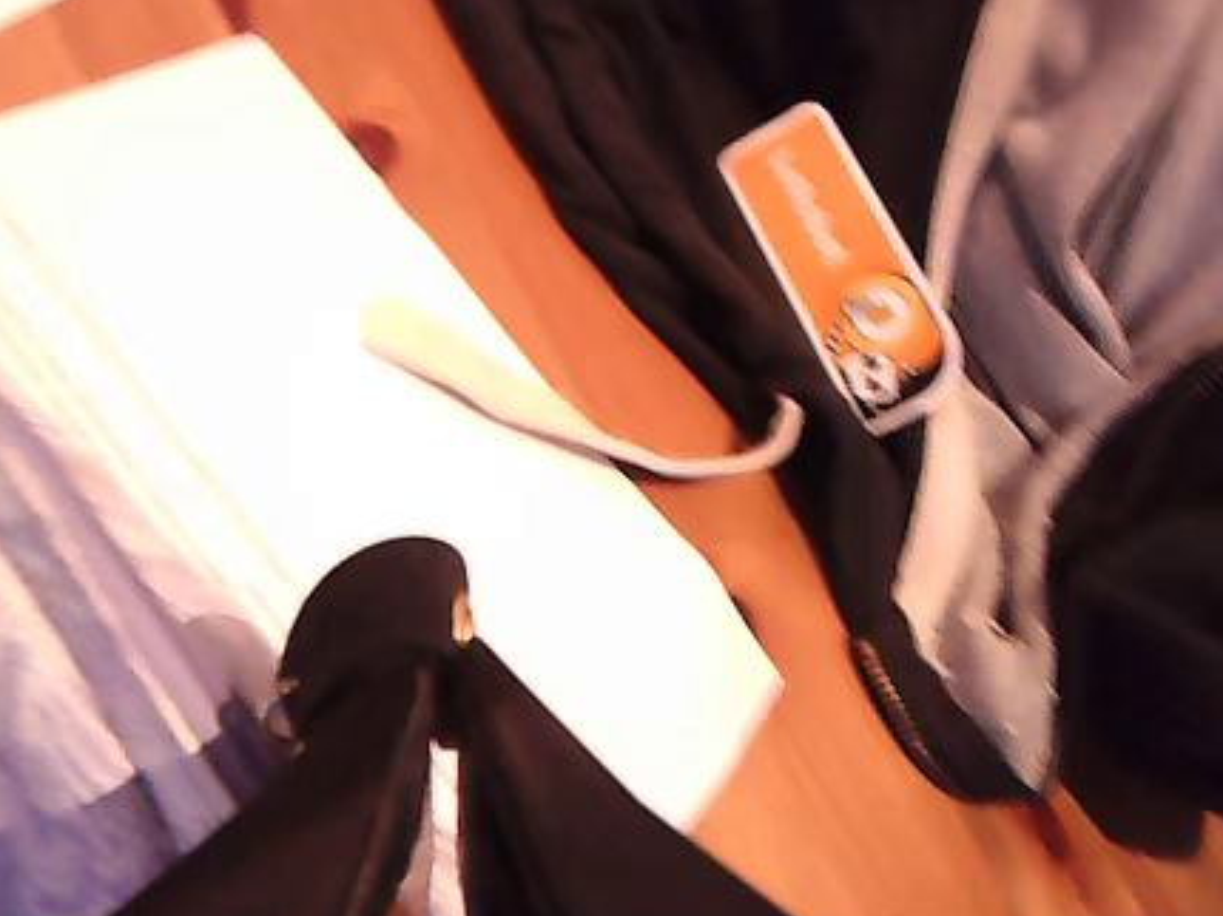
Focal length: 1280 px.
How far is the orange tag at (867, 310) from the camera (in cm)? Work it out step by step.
Physical span ≈ 10.4 cm
Edges: (762, 126), (926, 412)
Span in pixels = √((926 − 762)² + (412 − 126)²) = 330 px
Depth = focal length × physical span ÷ span in pixels = 1280 × 10.4 ÷ 330 = 40.3 cm
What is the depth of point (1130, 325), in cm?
38.0
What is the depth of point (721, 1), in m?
0.432
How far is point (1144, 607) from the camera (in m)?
0.329
